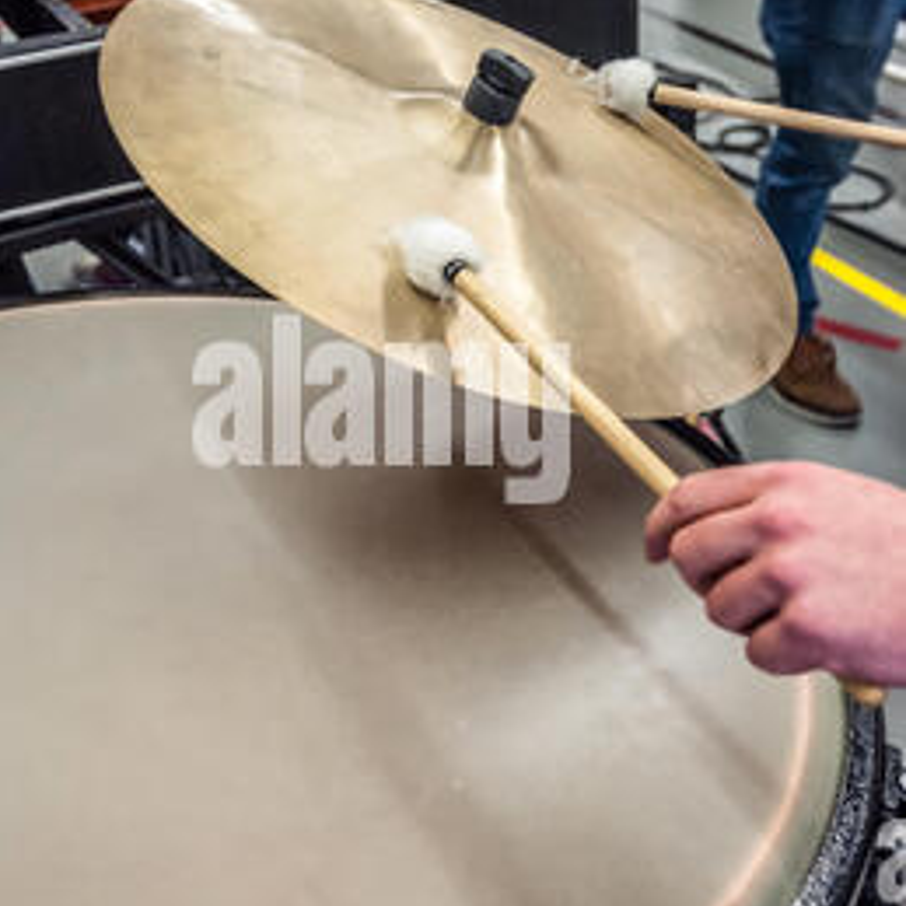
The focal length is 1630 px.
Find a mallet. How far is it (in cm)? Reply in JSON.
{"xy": [463, 278], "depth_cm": 81.7}
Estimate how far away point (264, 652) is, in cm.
84.8
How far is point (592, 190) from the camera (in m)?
0.972
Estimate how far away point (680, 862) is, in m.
0.750
